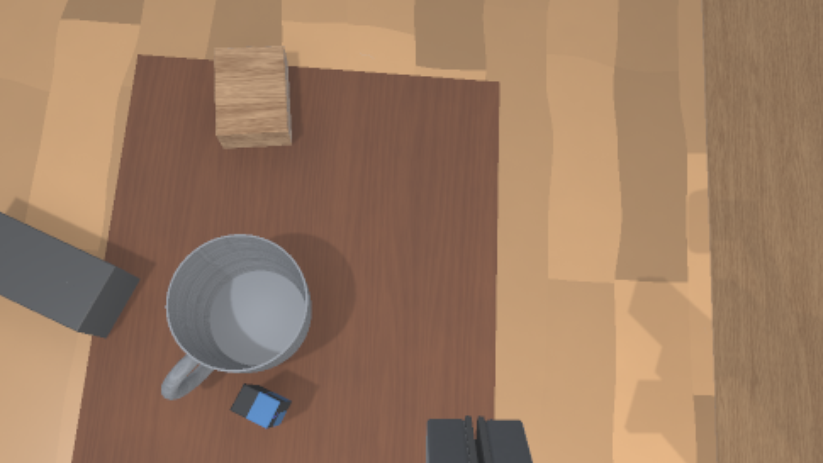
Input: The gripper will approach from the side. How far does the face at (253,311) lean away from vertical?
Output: Roughly 90 deg
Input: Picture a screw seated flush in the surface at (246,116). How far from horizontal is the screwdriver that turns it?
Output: Roughly 90 deg
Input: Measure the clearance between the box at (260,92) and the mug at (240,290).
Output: Roughly 0.10 meters
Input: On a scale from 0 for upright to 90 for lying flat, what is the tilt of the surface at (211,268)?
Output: Roughly 5 deg
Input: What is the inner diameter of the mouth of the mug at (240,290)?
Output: Roughly 0.08 meters
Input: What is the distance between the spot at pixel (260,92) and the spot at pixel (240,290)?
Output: Roughly 0.15 meters
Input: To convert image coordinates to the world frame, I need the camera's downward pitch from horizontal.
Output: Roughly 72 deg
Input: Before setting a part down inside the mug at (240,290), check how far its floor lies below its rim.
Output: Roughly 0.07 meters
